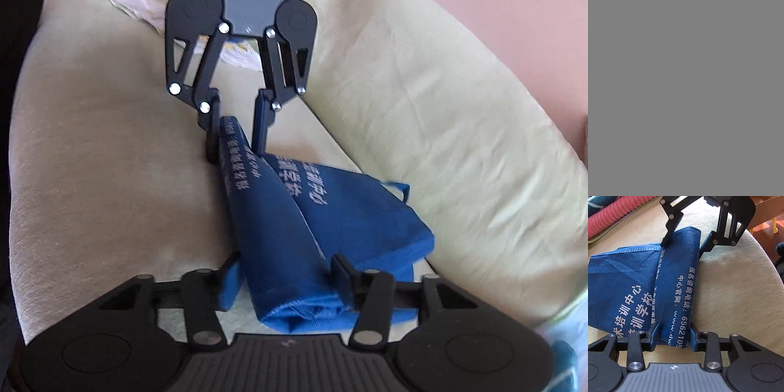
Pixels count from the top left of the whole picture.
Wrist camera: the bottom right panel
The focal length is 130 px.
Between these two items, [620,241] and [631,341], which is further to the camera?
[620,241]

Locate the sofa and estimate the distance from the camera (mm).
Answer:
[736, 290], 155 mm

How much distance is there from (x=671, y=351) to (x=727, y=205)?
202 mm

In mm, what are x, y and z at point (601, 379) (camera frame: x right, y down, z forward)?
(-37, 38, 39)

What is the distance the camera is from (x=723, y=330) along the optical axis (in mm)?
140

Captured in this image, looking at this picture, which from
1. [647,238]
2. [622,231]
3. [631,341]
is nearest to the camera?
[631,341]

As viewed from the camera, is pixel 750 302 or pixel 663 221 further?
pixel 663 221

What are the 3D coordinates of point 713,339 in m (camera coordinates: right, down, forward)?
(0.020, 0.034, 0.092)

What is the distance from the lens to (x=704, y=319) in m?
0.154

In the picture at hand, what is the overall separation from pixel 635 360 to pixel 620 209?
55.5 cm

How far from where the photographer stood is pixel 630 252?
0.585 ft

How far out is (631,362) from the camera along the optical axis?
0.059 meters

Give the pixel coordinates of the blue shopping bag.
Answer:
(625, 286)

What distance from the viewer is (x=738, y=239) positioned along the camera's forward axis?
15.5 cm

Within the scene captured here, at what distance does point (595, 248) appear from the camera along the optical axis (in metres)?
0.424

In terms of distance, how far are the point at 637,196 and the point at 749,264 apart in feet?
1.583

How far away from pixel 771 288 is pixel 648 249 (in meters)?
0.176

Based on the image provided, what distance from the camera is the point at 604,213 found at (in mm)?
382

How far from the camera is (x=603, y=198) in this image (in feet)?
1.121
